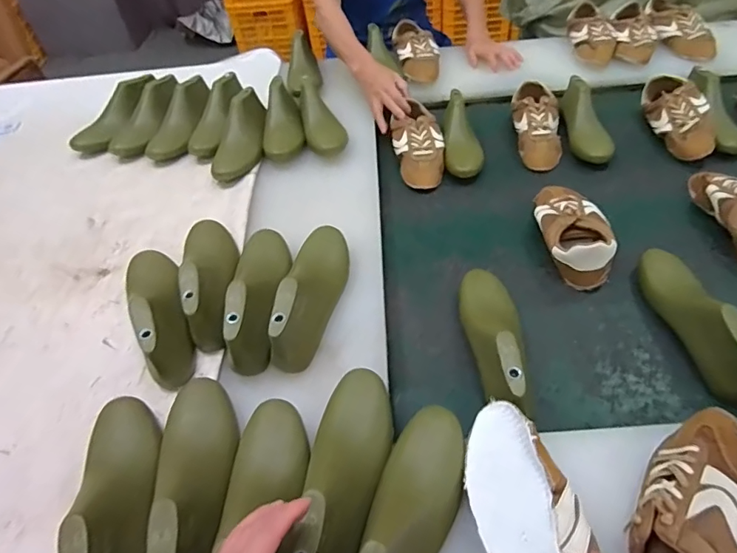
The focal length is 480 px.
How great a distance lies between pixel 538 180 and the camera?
0.954 m

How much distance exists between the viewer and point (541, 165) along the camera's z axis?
96.1 centimetres

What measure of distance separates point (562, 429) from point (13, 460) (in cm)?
67.1

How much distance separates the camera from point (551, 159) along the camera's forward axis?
3.154 feet

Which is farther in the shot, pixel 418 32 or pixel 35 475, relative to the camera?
pixel 418 32

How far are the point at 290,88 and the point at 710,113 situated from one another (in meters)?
0.907

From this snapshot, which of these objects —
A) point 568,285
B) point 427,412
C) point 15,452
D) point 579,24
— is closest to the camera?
point 427,412

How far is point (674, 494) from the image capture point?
436 millimetres

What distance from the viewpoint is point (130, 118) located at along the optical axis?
111.9 centimetres

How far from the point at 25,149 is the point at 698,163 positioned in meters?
1.501

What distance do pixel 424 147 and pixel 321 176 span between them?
8.65 inches

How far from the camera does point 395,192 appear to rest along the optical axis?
947mm

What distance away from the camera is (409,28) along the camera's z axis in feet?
4.054

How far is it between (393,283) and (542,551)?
0.456m

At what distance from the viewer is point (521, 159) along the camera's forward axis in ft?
3.249

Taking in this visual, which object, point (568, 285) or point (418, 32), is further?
point (418, 32)

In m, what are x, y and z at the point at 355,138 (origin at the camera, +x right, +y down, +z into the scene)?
(-0.026, -0.294, 1.030)

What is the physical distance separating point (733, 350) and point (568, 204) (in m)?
0.336

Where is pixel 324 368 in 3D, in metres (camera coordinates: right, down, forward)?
(-0.060, 0.126, 0.664)

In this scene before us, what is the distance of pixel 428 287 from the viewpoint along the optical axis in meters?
0.789

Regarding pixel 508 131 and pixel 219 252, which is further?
pixel 508 131

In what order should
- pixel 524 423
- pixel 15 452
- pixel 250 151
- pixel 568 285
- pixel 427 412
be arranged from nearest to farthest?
1. pixel 524 423
2. pixel 427 412
3. pixel 15 452
4. pixel 568 285
5. pixel 250 151

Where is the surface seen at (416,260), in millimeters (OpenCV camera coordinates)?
(84, -28, 830)
